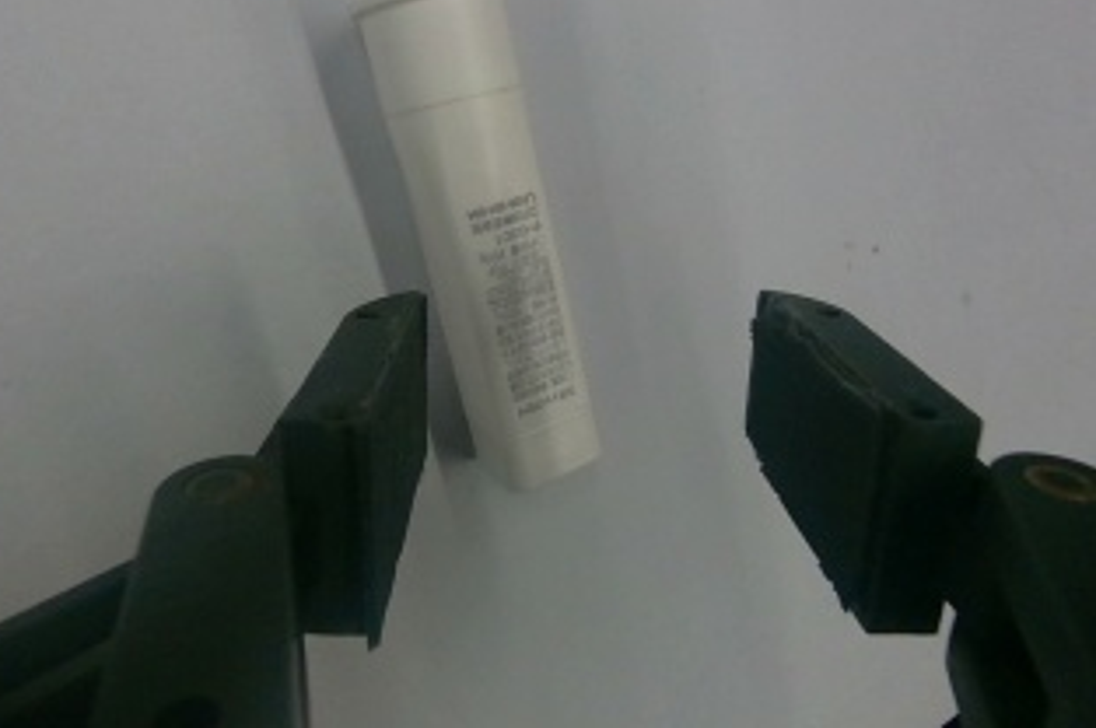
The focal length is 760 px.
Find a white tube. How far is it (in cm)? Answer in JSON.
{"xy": [435, 36], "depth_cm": 11.6}
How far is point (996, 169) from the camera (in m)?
0.21
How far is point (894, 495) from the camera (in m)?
0.07
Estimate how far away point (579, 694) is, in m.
0.17
